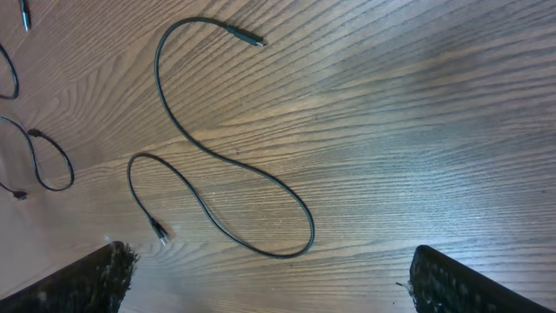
The distance between the lens and the point at x=281, y=35 is 25.1cm.
The point at x=138, y=140 is farther from the camera than the point at x=148, y=55 by 7.0cm.
As far as I can tell, the point at x=365, y=147 is 25.9cm from the camera.
The estimated depth of the point at x=299, y=171 from the camera is 30.1cm.
